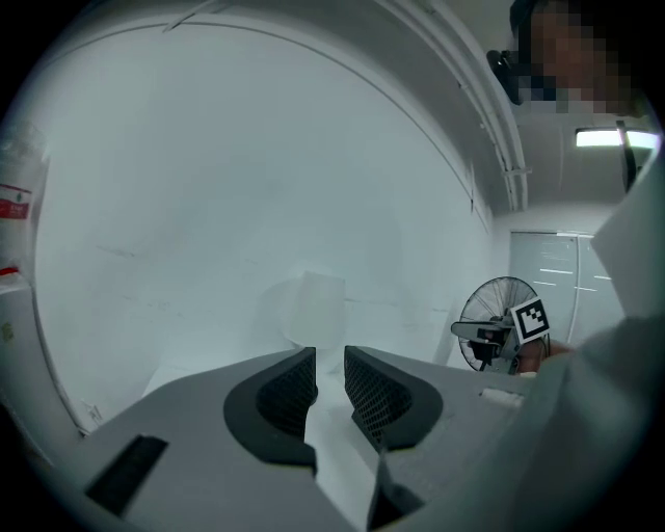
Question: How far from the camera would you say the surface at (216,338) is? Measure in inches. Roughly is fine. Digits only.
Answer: 14

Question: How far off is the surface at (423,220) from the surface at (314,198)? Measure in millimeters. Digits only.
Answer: 656

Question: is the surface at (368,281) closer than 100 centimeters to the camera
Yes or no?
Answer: Yes.

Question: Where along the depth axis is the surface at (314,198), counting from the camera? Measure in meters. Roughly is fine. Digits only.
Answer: 0.48

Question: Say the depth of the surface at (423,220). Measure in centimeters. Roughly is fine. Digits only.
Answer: 80

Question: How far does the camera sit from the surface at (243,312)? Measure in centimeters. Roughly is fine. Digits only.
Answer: 40

